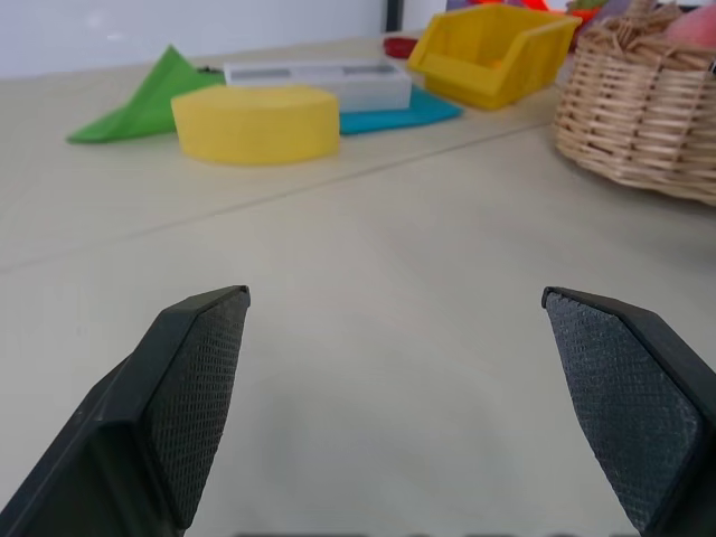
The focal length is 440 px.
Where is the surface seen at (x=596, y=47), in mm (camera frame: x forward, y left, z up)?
(328, -180, 168)

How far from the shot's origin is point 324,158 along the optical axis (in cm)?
38.0

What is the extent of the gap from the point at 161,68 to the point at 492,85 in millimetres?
323

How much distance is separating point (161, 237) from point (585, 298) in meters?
0.256

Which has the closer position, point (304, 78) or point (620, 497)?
point (620, 497)

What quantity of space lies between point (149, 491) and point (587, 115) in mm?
384

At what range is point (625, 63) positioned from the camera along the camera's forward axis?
308 millimetres

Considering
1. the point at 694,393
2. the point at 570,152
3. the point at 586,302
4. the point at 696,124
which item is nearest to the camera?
the point at 694,393

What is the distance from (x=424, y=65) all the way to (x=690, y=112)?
0.285m

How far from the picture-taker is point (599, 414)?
80 mm

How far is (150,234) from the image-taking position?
0.918 ft

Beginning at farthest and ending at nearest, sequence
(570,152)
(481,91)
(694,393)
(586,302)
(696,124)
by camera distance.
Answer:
1. (481,91)
2. (570,152)
3. (696,124)
4. (586,302)
5. (694,393)

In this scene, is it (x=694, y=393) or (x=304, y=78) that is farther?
(x=304, y=78)

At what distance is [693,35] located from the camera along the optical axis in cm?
29.3

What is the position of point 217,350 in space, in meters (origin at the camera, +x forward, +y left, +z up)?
(0.083, 0.026, -0.015)

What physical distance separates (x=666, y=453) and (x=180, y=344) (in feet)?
0.240

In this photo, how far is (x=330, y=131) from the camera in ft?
1.242

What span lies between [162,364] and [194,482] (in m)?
0.022

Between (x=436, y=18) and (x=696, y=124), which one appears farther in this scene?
(x=436, y=18)

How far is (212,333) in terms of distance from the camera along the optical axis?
0.080 meters

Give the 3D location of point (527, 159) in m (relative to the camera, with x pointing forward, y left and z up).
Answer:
(0.385, -0.148, 0.097)

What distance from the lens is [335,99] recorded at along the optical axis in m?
0.368

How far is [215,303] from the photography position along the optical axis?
84mm
